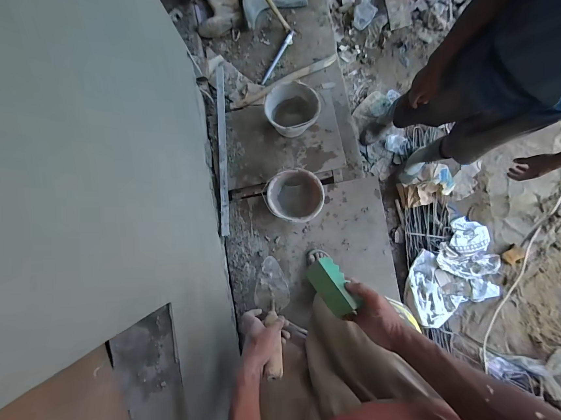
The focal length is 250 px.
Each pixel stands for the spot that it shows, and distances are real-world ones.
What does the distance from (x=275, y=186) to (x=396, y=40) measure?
121.8 cm

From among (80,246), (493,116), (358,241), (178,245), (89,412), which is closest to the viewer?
(80,246)

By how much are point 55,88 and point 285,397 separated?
698 mm

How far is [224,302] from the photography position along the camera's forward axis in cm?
94.2

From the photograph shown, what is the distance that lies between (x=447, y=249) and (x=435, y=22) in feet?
4.329

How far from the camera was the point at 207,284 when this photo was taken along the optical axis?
0.825 meters

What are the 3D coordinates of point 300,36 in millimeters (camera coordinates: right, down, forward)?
(107, -942, 1381)

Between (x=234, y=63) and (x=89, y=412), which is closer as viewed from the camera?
(x=89, y=412)

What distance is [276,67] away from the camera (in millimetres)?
1379

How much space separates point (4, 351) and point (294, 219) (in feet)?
2.953

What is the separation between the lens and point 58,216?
0.390 metres

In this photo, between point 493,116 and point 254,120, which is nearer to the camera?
point 493,116

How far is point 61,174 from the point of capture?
40.2cm

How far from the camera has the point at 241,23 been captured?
1380mm

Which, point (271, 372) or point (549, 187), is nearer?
point (271, 372)

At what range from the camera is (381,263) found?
1.204m

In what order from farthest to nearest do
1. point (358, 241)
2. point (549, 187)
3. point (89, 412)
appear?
point (549, 187) → point (358, 241) → point (89, 412)

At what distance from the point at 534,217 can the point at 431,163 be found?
58.6 centimetres

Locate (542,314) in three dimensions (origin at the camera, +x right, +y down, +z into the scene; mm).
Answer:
(1402, 562, 1366)

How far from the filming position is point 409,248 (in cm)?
143.3

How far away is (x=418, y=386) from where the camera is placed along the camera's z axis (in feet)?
1.508

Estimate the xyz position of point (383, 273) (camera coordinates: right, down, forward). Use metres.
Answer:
(0.482, 0.296, 1.196)

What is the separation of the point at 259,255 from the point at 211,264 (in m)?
0.384
